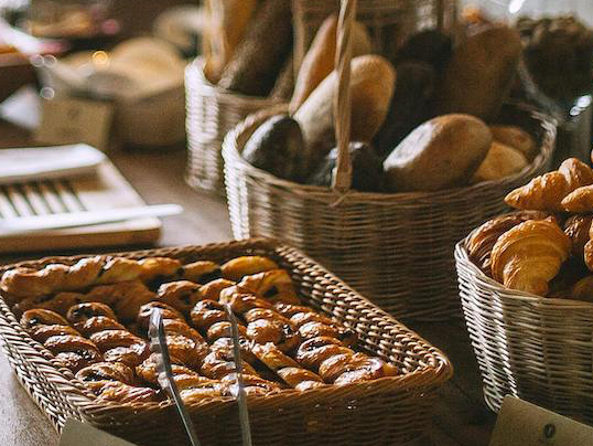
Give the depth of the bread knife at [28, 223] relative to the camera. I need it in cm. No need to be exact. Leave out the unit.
229
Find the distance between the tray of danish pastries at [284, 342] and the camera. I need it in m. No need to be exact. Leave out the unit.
1.86
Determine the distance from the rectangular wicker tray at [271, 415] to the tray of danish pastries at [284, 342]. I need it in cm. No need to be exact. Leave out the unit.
16
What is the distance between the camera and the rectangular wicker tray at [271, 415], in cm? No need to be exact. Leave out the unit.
170
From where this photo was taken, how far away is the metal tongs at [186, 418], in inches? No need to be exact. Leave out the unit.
65
